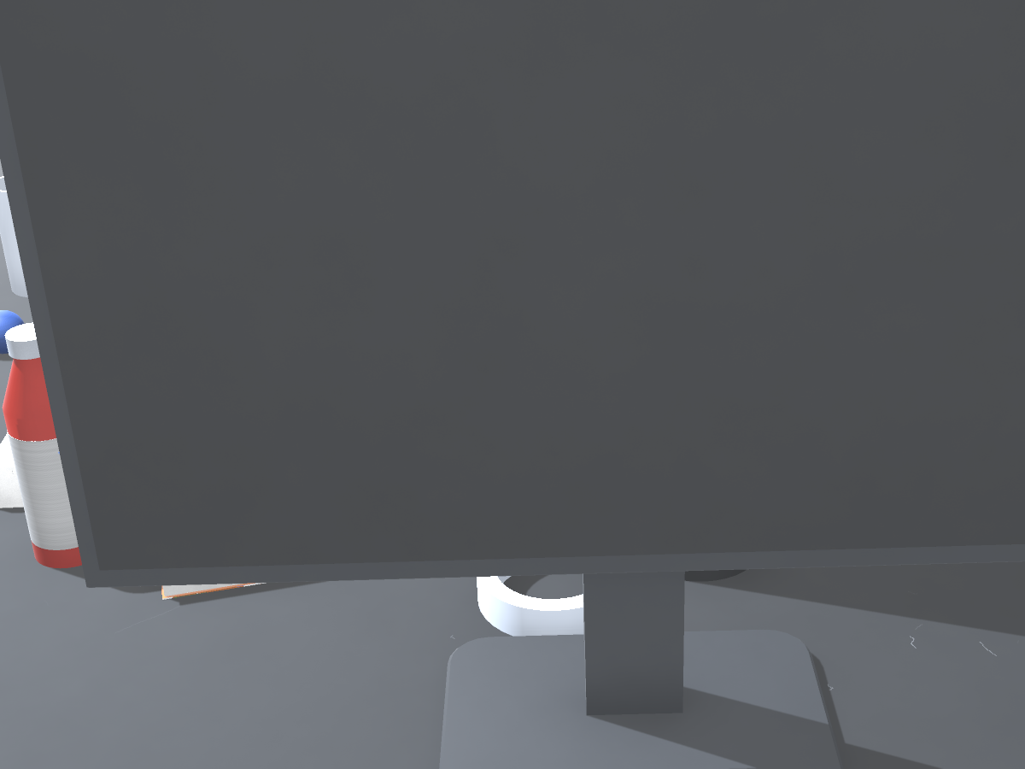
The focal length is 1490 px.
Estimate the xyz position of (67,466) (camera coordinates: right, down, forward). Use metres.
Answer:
(-0.230, 0.043, 0.770)

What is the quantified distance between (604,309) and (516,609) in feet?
0.889

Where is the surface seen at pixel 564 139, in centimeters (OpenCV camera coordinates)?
(2.4, -11.3, 68.9)

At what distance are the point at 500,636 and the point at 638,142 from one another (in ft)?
1.185

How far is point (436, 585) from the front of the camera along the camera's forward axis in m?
0.992

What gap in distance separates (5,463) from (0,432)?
5.15 inches

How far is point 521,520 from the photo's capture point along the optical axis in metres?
0.781

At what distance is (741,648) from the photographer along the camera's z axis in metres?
0.902

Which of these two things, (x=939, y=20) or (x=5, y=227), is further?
(x=5, y=227)

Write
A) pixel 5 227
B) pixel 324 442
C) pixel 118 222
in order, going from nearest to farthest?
1. pixel 118 222
2. pixel 324 442
3. pixel 5 227

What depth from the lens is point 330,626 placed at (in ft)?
3.134

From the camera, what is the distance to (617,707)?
849mm

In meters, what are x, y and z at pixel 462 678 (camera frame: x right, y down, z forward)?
(-0.030, 0.175, 0.887)

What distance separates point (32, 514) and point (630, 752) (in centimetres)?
45.2

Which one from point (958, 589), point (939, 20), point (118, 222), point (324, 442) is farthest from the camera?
point (958, 589)

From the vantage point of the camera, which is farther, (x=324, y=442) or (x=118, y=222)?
(x=324, y=442)

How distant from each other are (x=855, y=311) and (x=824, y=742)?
0.829 ft

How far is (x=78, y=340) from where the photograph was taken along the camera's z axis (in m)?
0.737

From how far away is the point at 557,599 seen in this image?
931mm

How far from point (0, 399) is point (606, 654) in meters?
0.671

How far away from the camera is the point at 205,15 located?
0.665 metres

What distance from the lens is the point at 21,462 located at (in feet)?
3.269
